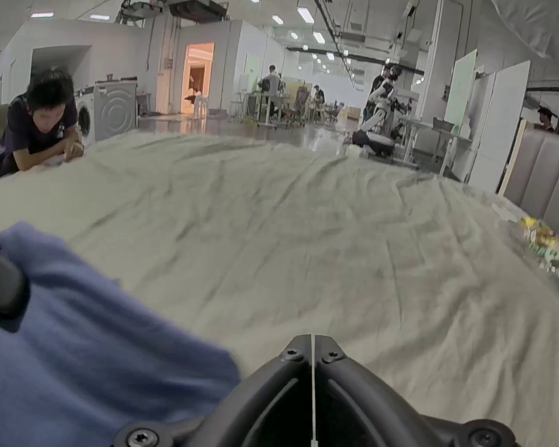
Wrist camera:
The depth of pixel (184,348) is 18.5 cm.
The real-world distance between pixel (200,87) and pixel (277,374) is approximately 820.0 cm.
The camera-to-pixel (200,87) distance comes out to 666.6 cm.
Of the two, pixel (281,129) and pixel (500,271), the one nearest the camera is pixel (500,271).
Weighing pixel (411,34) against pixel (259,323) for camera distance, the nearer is pixel (259,323).
